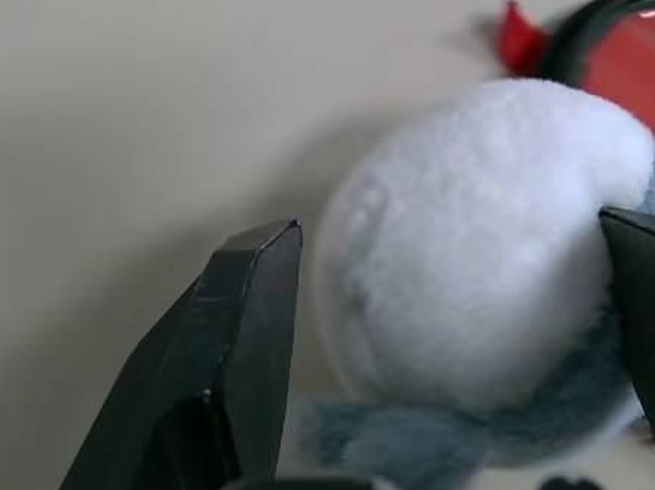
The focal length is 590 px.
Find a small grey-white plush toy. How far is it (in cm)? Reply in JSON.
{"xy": [468, 321], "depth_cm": 8.5}
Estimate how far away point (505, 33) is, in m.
0.197
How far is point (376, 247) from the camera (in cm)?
9.2
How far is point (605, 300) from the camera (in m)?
0.093
